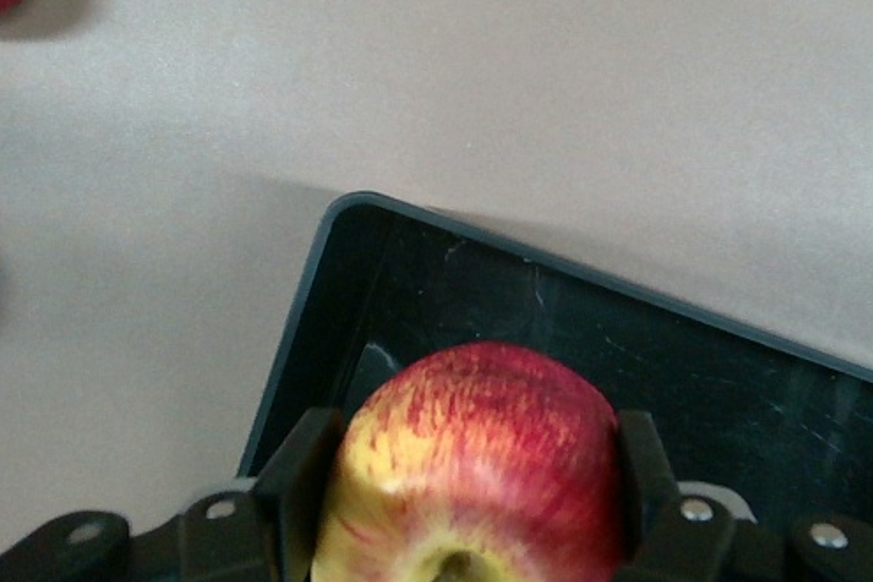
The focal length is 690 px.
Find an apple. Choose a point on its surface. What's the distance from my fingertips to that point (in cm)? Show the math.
Where the fingertips would meet: pixel (477, 465), depth ≈ 16.4 cm
Apple: pixel (471, 482), depth ≈ 12.5 cm
Forward = object depth - fingertip depth = 12.5 - 16.4 = -3.9 cm
Right of the fingertips ≈ 0.1 cm
Down from the fingertips ≈ -1.2 cm
Distance = sqrt(forward^2 + right^2 + down^2) = sqrt((-3.9)^2 + 0.1^2 + (-1.2)^2) = 4.1 cm
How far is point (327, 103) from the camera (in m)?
0.307
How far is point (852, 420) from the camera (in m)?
0.323
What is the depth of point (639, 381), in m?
0.318
